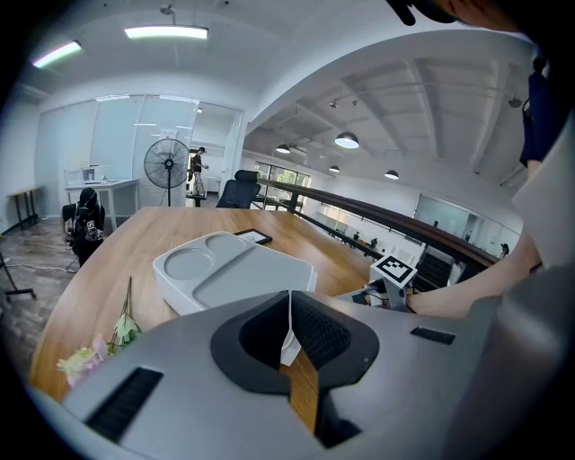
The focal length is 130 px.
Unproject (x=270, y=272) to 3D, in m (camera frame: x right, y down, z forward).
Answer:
(-0.031, 0.083, 0.242)

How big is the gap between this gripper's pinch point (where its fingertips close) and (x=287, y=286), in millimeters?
117

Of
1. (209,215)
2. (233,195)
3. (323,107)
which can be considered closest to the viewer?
(209,215)

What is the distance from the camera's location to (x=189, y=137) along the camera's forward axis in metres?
1.982

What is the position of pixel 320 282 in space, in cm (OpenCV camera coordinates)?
(9.3, 15.6, 36.4)

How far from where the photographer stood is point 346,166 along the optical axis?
615.6cm

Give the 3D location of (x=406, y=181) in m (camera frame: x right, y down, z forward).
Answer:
(4.946, -1.950, 4.425)

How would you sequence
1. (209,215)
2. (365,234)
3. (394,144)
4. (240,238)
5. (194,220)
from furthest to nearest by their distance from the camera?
(365,234) → (394,144) → (209,215) → (194,220) → (240,238)

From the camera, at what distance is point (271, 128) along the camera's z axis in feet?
16.768

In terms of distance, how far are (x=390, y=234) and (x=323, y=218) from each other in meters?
3.047

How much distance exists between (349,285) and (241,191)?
1602 millimetres

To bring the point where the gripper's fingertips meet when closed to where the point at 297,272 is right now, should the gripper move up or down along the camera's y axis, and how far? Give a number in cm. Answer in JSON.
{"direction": "down", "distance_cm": 3.4}

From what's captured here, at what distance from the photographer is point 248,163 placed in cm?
558.9

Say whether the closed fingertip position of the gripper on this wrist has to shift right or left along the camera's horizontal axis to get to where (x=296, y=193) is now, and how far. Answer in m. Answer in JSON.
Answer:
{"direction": "right", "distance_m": 0.071}

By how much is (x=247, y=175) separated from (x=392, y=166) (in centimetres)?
620.2

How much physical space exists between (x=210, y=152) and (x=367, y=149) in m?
6.328

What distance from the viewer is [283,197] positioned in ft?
20.279

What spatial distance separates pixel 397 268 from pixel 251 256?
27.9cm

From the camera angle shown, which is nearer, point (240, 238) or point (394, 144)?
point (240, 238)

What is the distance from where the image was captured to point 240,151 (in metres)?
2.607

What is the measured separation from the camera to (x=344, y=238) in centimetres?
81.2

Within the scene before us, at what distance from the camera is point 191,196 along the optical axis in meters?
1.267

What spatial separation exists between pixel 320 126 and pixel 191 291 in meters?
5.719

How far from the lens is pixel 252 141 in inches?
202.29

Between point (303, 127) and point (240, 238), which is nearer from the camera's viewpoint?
point (240, 238)

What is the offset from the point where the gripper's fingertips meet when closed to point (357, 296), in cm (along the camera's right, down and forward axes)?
(10.1, 5.5, 7.6)

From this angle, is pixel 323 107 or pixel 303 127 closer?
pixel 323 107
